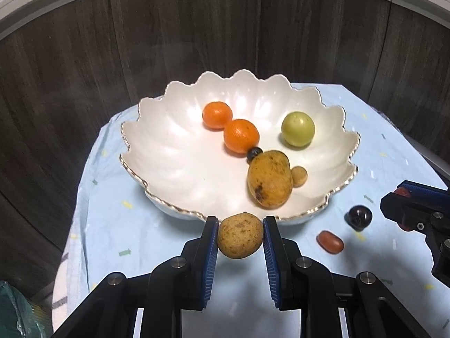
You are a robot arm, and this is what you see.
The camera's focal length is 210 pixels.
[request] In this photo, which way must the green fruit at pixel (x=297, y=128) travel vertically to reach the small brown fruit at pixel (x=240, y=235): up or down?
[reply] Down
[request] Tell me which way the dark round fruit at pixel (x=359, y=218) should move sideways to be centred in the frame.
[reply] Left
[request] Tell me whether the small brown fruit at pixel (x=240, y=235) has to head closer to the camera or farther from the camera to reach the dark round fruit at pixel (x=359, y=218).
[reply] Farther
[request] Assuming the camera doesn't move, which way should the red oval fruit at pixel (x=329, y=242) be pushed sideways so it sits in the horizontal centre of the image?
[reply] Left
